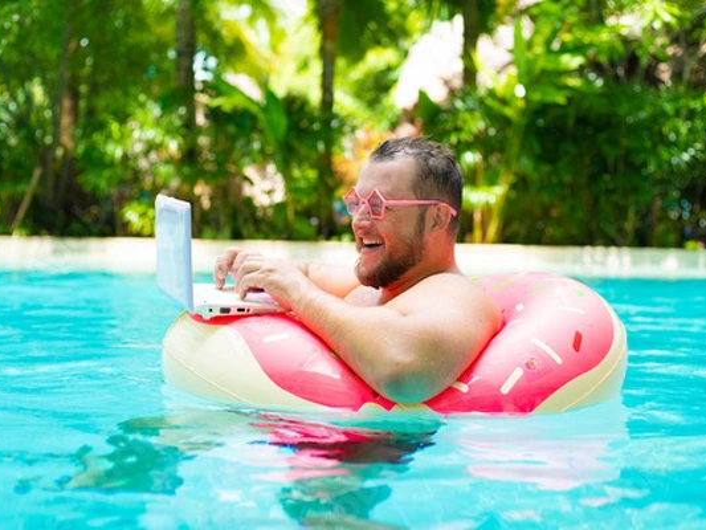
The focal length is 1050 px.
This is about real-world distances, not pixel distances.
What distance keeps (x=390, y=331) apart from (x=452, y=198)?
0.54 meters

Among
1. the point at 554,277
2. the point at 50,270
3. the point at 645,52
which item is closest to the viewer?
the point at 554,277

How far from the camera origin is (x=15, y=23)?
11.7m

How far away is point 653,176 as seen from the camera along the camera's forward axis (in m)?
12.4

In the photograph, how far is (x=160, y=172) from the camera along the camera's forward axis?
40.0ft

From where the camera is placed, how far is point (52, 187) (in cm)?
1350

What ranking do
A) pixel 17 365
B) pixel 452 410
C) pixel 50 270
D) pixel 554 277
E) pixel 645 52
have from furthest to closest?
pixel 645 52
pixel 50 270
pixel 17 365
pixel 554 277
pixel 452 410

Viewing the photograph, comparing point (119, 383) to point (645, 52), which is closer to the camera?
point (119, 383)

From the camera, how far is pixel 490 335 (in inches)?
132

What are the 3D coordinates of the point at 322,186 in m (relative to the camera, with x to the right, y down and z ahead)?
(-0.37, -0.96, 12.88)

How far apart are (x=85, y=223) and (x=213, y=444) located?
11265 mm

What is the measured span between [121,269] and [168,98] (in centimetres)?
353

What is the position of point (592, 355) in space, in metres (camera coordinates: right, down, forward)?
(0.77, 0.29, 3.42)

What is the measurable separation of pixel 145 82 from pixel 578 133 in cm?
626

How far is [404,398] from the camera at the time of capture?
9.90 feet

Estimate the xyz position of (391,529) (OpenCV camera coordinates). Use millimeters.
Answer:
(81, 556, 2218)

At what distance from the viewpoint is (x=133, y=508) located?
2334mm

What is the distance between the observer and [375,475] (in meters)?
2.62

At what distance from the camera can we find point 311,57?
26754 millimetres

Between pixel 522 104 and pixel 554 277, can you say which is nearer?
pixel 554 277

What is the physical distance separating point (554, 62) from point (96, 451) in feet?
30.3

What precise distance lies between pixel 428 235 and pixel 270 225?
9.99 metres
